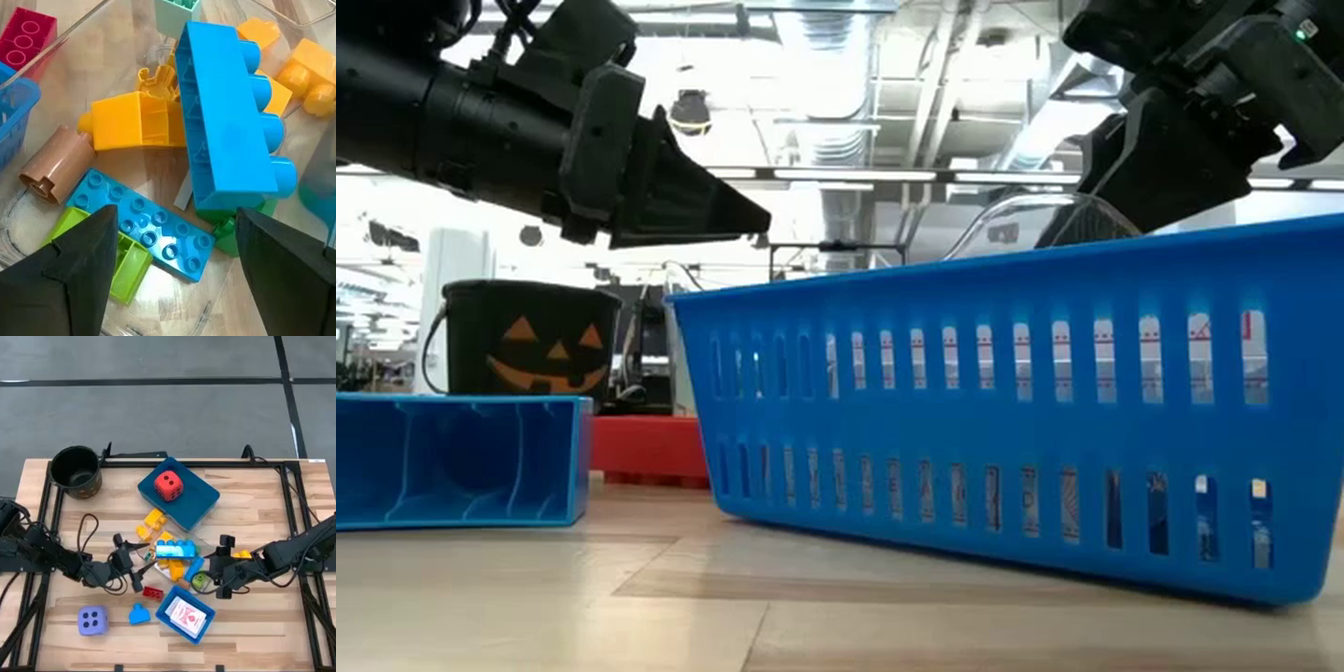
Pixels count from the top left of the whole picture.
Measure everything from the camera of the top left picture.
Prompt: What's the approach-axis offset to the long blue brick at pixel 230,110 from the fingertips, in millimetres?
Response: 93 millimetres

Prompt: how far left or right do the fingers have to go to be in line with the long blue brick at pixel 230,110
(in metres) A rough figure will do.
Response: 0.04 metres right

